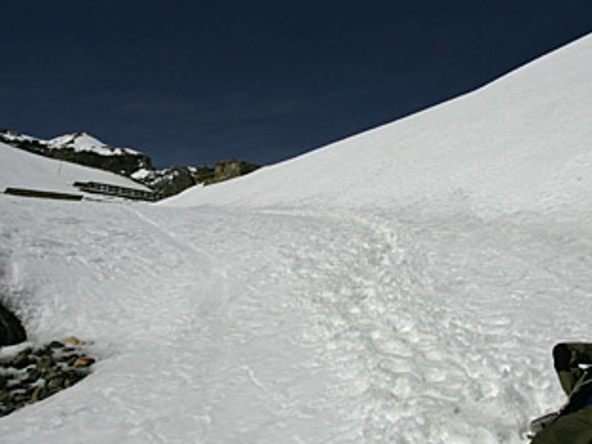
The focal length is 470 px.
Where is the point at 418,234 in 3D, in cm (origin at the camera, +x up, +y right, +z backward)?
(-36, 355, -1304)

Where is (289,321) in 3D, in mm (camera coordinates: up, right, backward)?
(-1793, -47, -8531)

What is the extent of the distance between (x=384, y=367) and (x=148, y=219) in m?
11.2

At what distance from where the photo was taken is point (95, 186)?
5091 cm

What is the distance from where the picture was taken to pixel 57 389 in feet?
23.7

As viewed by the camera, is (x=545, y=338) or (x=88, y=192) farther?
(x=88, y=192)

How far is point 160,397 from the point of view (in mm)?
6481

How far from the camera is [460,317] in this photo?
733 cm

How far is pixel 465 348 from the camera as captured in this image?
6314 millimetres

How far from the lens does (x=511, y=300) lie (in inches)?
299

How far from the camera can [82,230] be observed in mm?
13123

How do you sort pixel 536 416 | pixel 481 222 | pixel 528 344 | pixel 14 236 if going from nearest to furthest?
pixel 536 416 < pixel 528 344 < pixel 14 236 < pixel 481 222

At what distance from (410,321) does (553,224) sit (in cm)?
725

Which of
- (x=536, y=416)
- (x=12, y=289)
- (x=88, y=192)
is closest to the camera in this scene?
(x=536, y=416)

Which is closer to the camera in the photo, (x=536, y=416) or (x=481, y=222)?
(x=536, y=416)

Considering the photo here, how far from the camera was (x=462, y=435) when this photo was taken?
4487 millimetres

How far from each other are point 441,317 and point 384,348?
1.28 meters

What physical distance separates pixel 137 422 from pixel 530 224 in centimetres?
1118

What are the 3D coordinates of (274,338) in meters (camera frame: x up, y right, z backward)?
(-1.94, -0.29, -7.93)

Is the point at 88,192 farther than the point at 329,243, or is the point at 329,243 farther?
the point at 88,192

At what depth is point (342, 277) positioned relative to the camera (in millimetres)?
10310

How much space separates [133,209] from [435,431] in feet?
47.5

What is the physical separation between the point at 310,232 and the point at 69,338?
749cm
